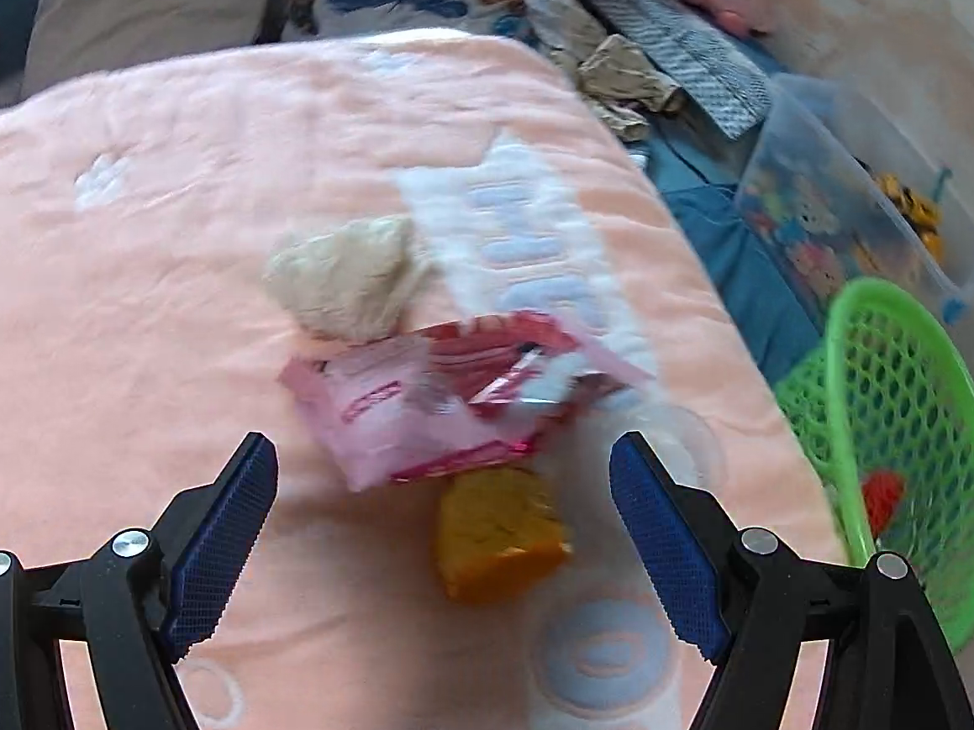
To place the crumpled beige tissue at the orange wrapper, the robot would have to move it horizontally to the right in the image.
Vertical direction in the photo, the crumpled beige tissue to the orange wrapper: down.
